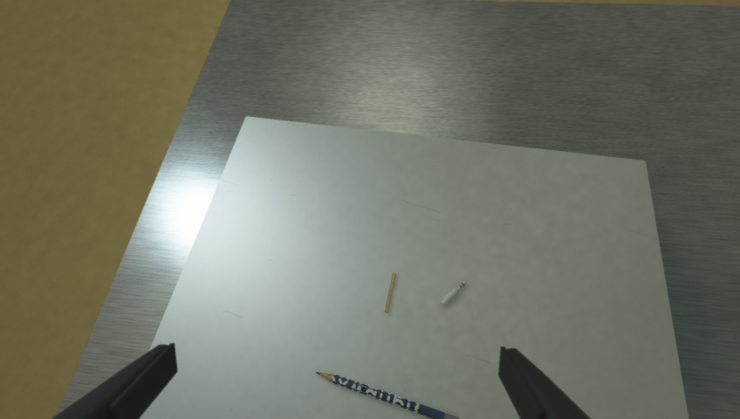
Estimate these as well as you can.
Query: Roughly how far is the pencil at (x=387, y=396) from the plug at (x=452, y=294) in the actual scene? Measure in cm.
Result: 12 cm
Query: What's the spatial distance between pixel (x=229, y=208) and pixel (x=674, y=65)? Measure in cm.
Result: 65 cm
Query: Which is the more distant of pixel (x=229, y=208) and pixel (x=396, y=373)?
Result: Pixel (x=229, y=208)
